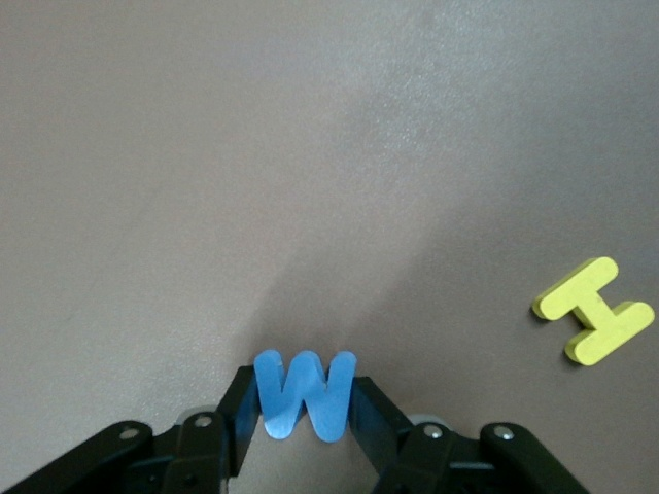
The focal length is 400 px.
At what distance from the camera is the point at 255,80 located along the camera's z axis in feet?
0.526

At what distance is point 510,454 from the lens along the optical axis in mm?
100

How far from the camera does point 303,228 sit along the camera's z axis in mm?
157

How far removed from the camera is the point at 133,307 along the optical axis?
6.32 inches

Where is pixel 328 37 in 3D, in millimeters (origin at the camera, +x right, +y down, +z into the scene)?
(-2, -86, 159)

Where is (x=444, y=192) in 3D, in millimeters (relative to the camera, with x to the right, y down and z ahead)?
(43, -23, 155)

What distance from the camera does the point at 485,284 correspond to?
0.153 meters

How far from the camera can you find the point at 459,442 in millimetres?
107

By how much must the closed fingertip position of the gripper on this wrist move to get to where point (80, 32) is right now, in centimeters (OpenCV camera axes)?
(-9.5, -15.4, 0.1)

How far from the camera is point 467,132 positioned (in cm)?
15.5

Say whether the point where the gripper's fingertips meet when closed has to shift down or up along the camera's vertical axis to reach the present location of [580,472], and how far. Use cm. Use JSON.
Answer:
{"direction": "down", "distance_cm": 2.1}

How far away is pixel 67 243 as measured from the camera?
0.534ft

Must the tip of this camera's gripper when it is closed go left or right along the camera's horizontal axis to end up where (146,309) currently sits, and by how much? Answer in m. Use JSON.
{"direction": "left", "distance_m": 0.065}

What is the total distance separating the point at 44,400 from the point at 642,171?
0.829 ft

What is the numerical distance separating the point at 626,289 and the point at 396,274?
87 mm

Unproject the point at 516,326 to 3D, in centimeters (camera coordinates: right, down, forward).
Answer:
(7.0, 2.9, 15.2)

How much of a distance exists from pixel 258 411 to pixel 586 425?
0.126 meters

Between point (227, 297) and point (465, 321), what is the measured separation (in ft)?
0.307

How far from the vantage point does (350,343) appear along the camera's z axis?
0.155m

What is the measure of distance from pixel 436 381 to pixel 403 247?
53 mm

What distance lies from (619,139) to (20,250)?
243mm

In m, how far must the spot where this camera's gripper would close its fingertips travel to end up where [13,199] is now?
0.149
